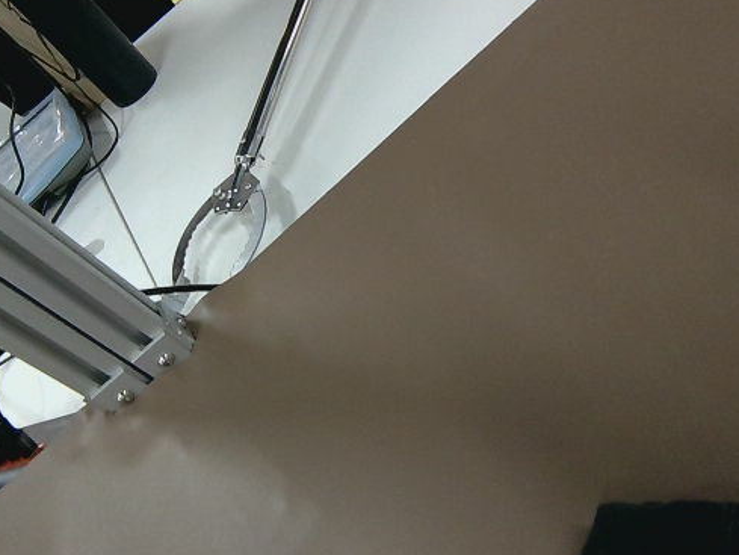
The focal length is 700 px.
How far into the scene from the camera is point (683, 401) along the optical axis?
0.268m

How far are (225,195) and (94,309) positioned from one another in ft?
0.777

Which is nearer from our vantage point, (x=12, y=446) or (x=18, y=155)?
(x=12, y=446)

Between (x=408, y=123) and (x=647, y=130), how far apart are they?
0.483ft

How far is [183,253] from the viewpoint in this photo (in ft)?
1.936

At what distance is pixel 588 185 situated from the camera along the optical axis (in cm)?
34.7

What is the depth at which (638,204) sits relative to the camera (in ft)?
1.070

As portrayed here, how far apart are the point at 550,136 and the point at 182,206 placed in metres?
0.395

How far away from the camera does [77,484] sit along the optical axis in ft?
1.311

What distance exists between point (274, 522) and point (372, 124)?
0.360m

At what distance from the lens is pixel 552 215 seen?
0.347 metres

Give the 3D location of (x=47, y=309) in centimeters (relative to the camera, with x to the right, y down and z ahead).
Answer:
(-17.0, 1.7, 36.4)

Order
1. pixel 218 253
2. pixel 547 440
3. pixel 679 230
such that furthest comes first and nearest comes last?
pixel 218 253 > pixel 679 230 > pixel 547 440

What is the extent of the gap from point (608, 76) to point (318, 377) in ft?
0.738

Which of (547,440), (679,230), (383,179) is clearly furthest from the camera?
(383,179)

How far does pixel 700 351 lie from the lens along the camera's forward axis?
0.276 meters

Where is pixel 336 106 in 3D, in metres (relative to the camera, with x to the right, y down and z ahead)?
(-0.030, -0.156, 0.631)

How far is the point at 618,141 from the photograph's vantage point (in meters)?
0.352

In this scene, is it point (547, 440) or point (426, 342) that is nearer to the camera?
point (547, 440)

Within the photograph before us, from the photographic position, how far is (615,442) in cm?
27.3

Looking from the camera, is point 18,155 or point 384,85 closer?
point 384,85

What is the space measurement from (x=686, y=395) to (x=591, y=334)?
0.046 meters

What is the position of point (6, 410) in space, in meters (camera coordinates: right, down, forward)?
(-0.321, 0.118, 0.612)
